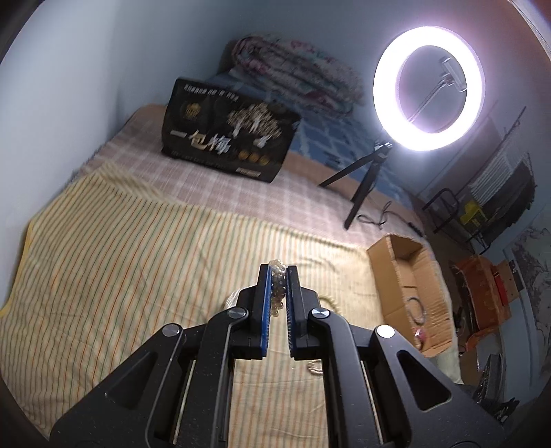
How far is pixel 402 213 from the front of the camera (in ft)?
2.139

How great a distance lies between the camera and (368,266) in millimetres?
390

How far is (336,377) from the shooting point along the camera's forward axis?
0.047m

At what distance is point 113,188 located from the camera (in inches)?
9.92

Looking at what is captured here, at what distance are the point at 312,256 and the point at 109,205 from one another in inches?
13.05

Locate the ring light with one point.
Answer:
(428, 88)

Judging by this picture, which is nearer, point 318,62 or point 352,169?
point 352,169

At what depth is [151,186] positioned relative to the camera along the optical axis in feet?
0.950

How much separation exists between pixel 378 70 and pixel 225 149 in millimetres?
297

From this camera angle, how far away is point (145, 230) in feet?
0.809

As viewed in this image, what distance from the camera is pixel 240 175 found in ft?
1.331

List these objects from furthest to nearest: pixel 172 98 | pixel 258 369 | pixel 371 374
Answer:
pixel 172 98, pixel 258 369, pixel 371 374

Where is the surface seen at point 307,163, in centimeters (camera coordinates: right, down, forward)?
(8.1, -14.3, 54.9)

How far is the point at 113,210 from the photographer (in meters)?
0.235

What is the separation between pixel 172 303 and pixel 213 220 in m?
0.140

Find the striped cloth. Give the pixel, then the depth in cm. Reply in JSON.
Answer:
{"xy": [131, 262], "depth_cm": 21.1}

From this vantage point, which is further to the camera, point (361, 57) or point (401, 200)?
point (361, 57)

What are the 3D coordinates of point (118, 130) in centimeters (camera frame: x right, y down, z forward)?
(-33.7, -18.7, 33.0)

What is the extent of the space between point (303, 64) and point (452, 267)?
190.9cm
